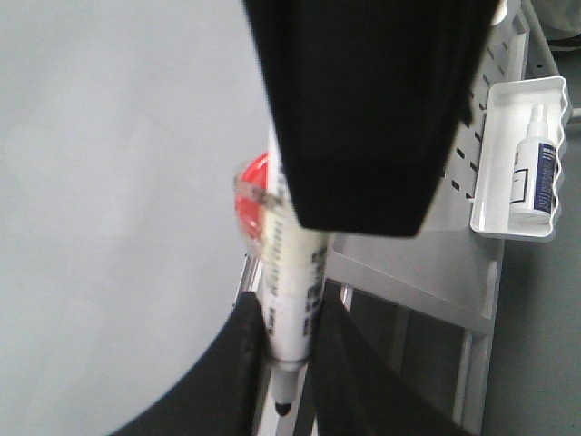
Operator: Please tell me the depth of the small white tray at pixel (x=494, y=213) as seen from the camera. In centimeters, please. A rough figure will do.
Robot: 52
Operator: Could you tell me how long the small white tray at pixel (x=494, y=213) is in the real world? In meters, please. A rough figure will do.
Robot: 0.19
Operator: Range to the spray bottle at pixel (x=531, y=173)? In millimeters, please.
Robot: 486
